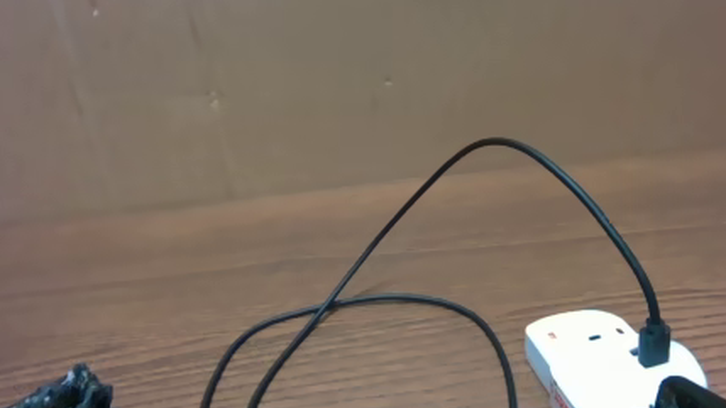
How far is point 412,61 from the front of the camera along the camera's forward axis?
1.921 feet

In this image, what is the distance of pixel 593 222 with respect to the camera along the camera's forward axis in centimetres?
49.2

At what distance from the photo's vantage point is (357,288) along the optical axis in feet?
1.481

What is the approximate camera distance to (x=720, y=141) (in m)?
0.609

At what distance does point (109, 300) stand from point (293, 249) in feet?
0.542

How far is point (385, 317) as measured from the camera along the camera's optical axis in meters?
0.412

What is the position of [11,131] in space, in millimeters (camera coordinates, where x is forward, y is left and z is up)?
(631, 395, 82)

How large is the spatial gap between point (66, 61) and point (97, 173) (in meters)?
0.128

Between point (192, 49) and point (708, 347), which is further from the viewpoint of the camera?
point (192, 49)

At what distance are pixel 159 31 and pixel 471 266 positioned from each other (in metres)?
0.402

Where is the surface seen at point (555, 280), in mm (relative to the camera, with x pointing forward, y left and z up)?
(424, -152, -60)

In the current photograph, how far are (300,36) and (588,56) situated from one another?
307mm

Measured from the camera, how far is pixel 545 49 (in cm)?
57.5

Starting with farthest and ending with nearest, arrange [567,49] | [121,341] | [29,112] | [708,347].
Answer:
1. [29,112]
2. [567,49]
3. [121,341]
4. [708,347]

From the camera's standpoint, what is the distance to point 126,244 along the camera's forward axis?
1.902 ft

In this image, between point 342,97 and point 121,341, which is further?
point 342,97

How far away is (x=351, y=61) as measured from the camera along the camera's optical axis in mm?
588

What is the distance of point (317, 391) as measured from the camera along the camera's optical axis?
353mm

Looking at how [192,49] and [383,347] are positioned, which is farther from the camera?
[192,49]

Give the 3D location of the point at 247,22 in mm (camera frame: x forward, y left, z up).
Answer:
(575, 119, 188)

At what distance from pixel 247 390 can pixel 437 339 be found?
0.132 meters

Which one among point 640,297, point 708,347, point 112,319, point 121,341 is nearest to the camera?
point 708,347

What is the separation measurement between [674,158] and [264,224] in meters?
0.454
